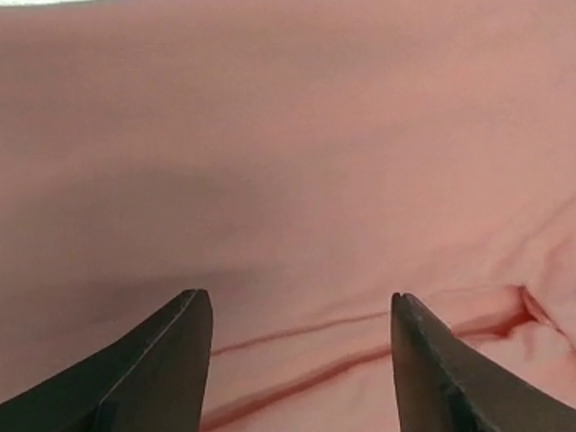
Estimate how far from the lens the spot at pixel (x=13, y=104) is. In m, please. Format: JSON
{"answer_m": 0.148}
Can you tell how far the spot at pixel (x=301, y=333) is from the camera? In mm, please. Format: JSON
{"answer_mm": 199}
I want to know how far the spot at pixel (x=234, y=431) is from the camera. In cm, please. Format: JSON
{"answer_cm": 19.1}
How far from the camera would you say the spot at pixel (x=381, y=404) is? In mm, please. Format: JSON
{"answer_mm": 220}
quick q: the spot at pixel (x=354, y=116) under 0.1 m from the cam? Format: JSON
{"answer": false}
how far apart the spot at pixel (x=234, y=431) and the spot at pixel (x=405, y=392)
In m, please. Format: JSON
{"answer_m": 0.087}
